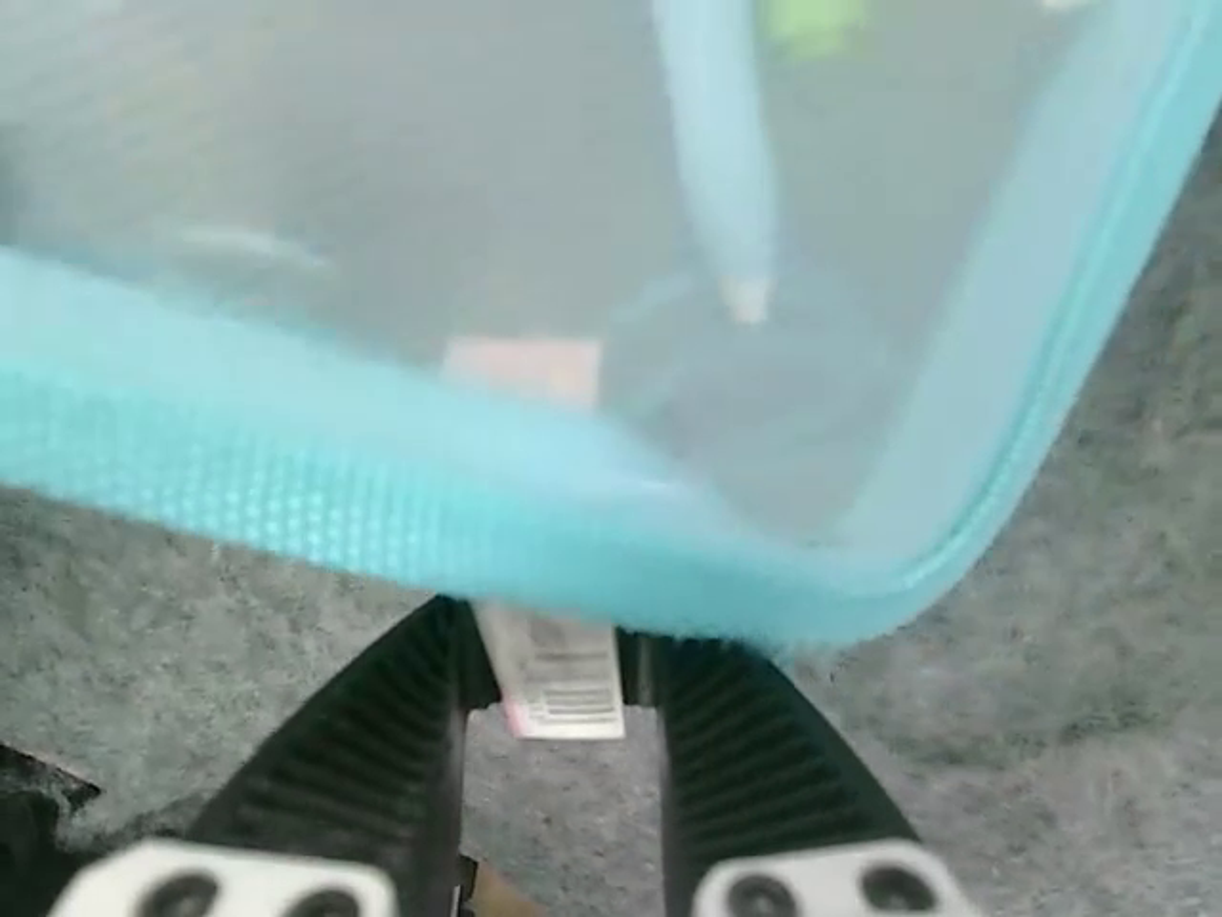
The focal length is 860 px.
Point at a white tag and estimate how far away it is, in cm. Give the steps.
Position in the image: (558, 667)
Opposite edges: (495, 671), (619, 671)
Span in pixels = 619 − 495 = 124 px
Actual span ≈ 1.7 cm
Depth = focal length × actual span ÷ span in pixels = 860 × 1.7 ÷ 124 = 11.8 cm
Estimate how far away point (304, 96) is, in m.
0.148
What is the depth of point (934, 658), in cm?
20.8
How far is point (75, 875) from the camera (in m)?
0.244
